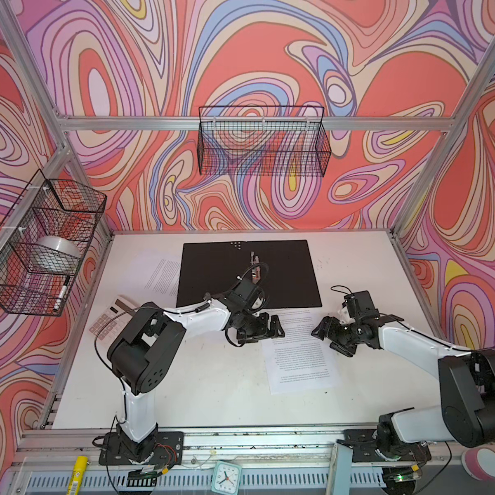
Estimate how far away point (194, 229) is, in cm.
127.5
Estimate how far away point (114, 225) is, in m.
1.238
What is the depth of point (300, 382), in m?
0.859
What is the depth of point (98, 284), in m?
1.072
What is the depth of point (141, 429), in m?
0.619
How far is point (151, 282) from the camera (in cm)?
107.7
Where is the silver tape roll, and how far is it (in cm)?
(54, 252), 70.4 cm
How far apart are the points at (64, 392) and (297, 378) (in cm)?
65.0
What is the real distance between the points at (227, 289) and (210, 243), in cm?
22.5
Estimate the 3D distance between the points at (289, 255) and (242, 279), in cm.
40.9
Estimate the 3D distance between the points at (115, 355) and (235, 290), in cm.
34.7
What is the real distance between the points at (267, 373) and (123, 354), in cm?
47.9
